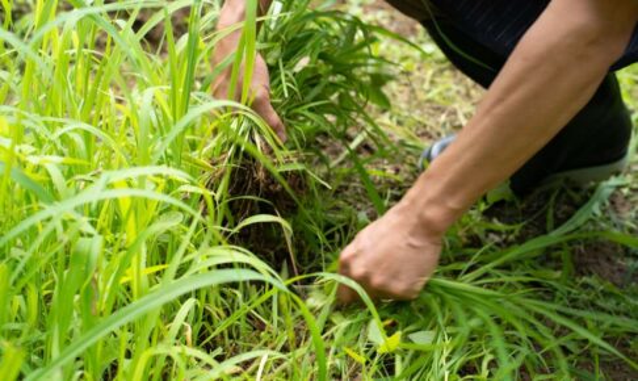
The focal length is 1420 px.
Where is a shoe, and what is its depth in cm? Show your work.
Location: (558, 176)
Edge pixels: (424, 153), (621, 171)
Size in the image = √((621 - 424)² + (171 - 153)²) = 198 px
Actual size ≈ 26.0 cm
Depth = focal length × actual size / size in the image = 1420 × 26.0 / 198 = 186.5 cm
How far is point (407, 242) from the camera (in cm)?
149.1
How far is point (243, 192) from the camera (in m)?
1.59
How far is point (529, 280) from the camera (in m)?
1.65
